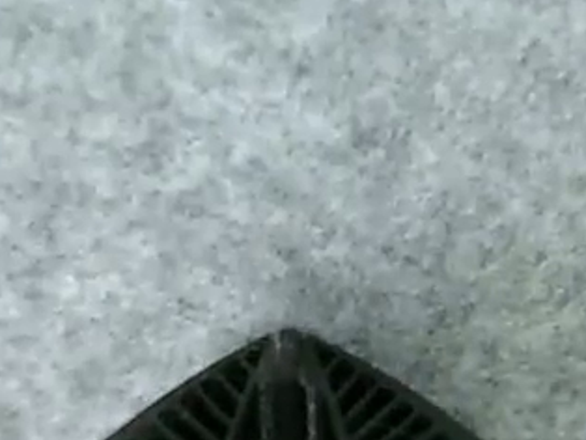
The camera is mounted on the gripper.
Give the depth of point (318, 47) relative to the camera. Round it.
I'd estimate 15 centimetres.
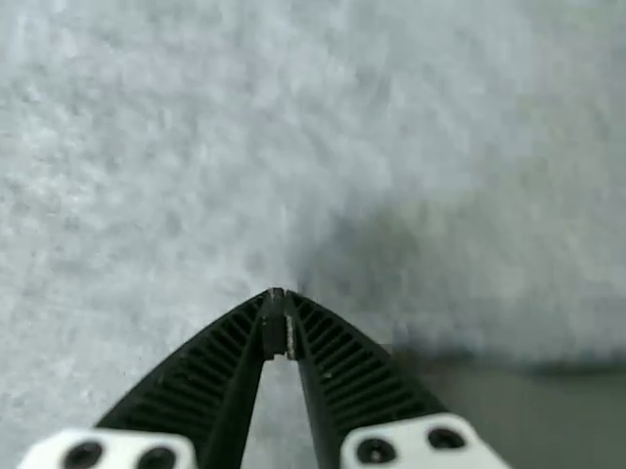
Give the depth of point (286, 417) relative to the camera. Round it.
I'd estimate 16 centimetres.
